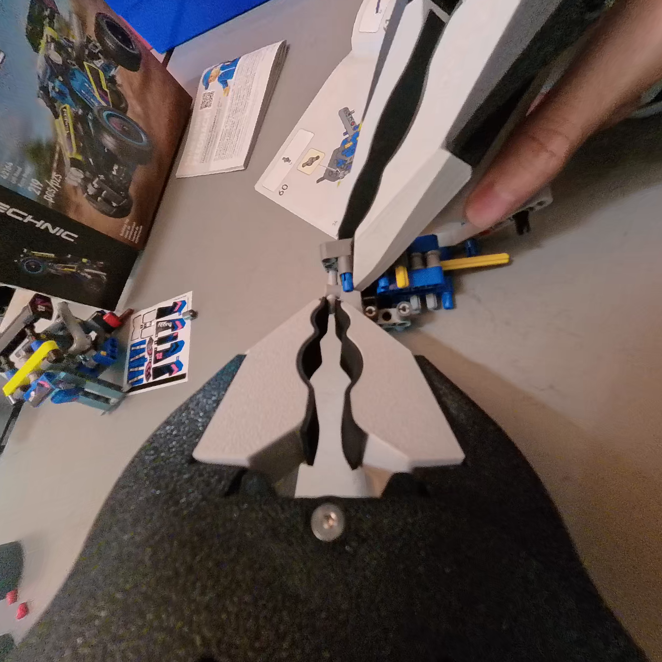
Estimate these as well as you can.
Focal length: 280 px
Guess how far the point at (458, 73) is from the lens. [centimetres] 7.7
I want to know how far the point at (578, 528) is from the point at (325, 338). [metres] 0.139
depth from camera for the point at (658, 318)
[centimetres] 11.0
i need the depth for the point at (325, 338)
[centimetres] 17.4
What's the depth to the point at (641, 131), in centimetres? 12.7
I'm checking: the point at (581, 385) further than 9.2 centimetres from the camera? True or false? true
